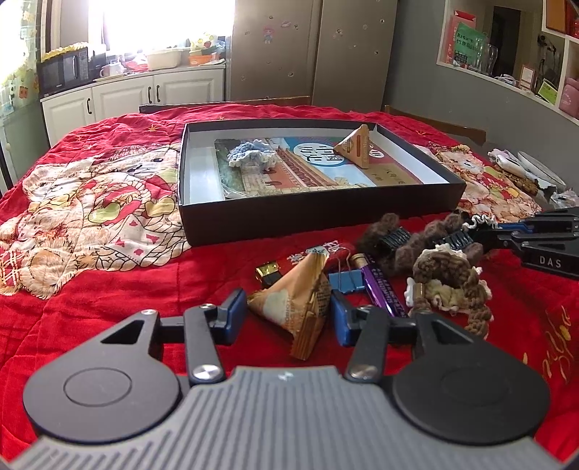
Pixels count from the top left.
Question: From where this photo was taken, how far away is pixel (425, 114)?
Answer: 1.22 m, roughly.

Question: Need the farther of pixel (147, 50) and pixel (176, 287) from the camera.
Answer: That's pixel (147, 50).

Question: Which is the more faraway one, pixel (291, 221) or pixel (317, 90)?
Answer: Pixel (317, 90), I'd say.

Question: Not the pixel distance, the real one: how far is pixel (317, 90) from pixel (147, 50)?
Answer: Estimated: 1.35 m.

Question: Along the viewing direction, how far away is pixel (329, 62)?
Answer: Maybe 1.24 m.

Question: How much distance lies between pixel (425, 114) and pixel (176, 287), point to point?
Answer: 1.49 m

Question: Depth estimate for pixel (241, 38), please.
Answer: Around 1.07 m.

